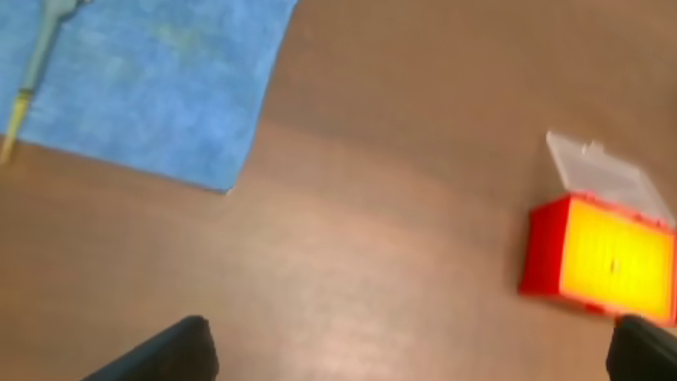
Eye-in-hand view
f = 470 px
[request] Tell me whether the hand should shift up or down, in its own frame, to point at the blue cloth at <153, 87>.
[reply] down
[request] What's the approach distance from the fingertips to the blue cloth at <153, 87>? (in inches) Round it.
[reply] about 10 inches
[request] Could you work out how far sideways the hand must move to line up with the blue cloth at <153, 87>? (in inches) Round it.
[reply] 8 inches to the left
